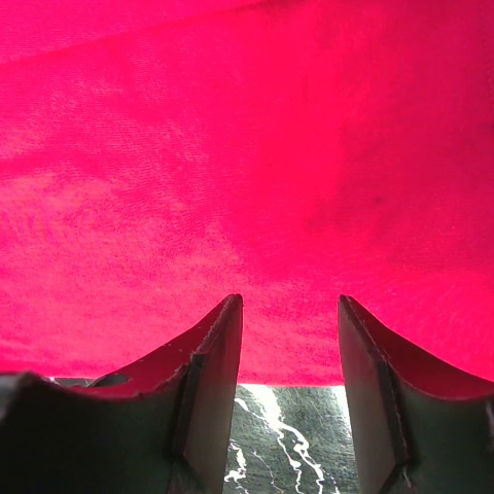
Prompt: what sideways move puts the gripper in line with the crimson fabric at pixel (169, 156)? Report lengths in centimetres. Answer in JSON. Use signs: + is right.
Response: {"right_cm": -5}

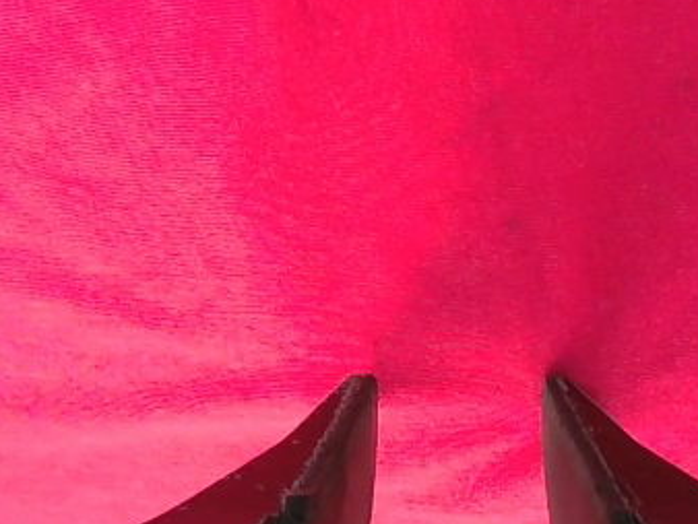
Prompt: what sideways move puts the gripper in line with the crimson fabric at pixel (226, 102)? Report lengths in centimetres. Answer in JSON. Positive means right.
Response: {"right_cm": -4}

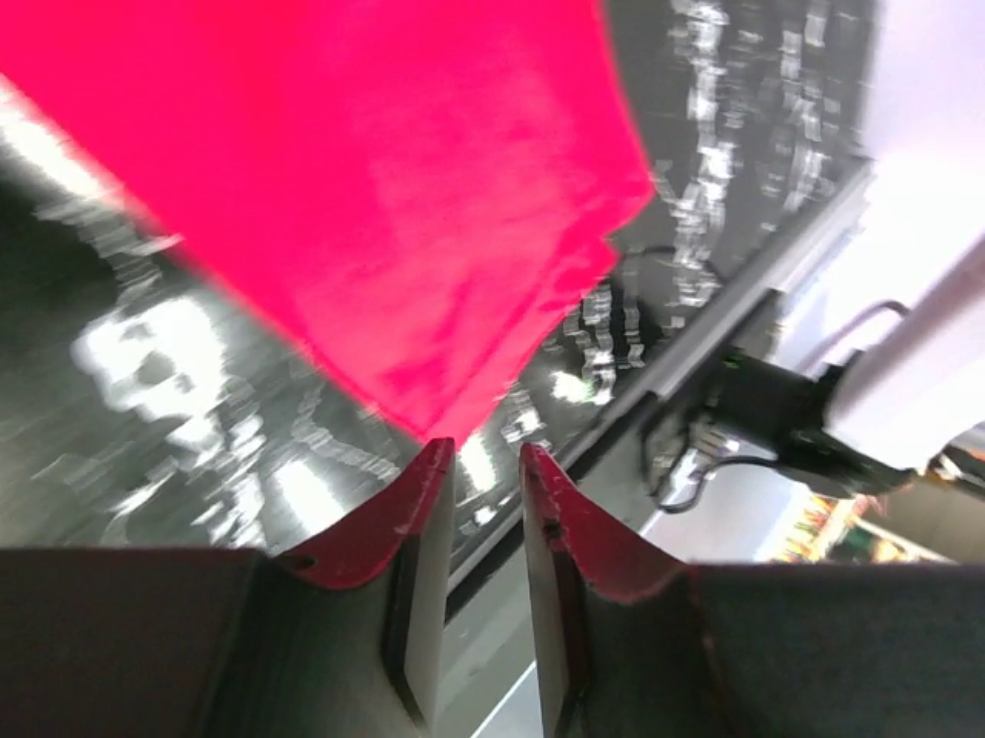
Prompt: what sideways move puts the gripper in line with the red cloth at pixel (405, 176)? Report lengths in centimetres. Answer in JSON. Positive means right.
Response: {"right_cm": -3}

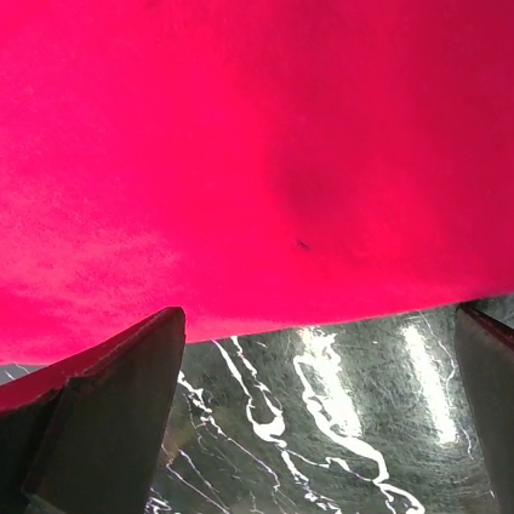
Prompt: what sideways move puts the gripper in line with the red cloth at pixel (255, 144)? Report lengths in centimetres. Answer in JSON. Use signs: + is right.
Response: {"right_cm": -2}

